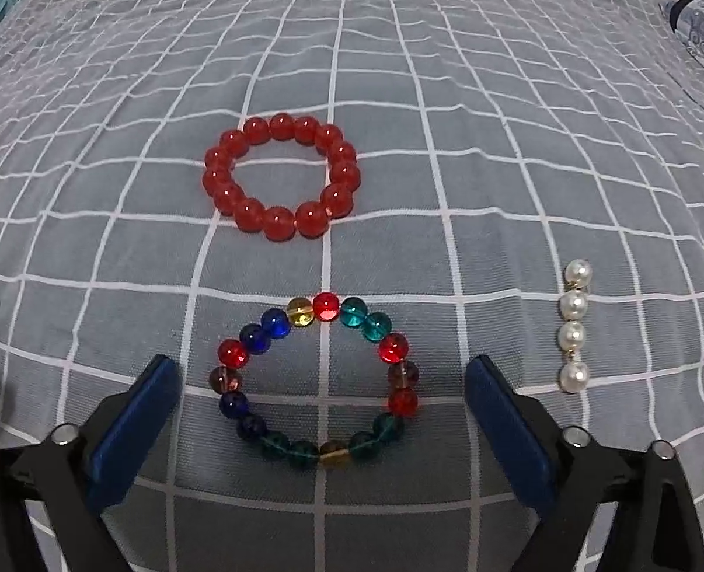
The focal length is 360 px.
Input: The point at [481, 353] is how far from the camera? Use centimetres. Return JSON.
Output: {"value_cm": 11.9}
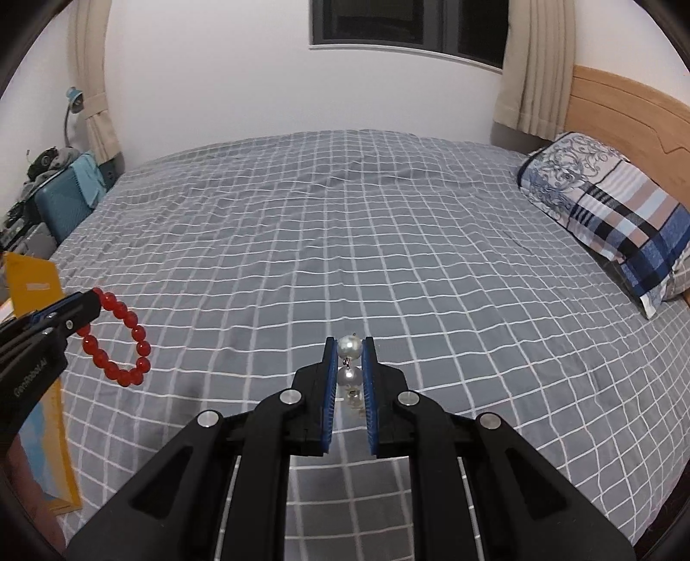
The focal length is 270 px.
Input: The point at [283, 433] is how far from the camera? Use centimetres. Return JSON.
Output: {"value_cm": 6.4}
